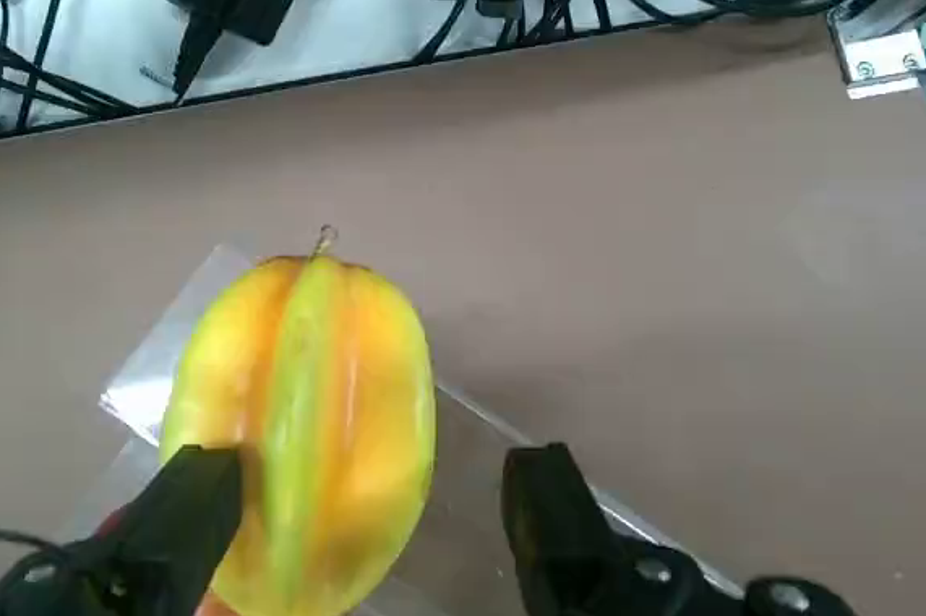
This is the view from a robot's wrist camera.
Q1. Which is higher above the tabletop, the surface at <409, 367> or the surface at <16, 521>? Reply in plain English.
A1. It's the surface at <409, 367>.

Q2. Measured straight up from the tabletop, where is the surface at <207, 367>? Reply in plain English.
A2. It's 20.2 cm up.

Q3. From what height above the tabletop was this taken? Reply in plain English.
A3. It's 37.5 cm up.

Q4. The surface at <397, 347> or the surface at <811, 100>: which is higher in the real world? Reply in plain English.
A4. It's the surface at <397, 347>.

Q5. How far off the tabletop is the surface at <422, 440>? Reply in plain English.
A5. Its height is 19.5 cm.

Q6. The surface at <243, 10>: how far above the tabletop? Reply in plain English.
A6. It's 3.5 cm up.

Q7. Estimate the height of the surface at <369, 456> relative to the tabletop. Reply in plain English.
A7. It's 20.4 cm up.

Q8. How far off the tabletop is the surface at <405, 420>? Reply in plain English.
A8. It's 19.8 cm up.

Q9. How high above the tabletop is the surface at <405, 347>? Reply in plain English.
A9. Its height is 19.4 cm.

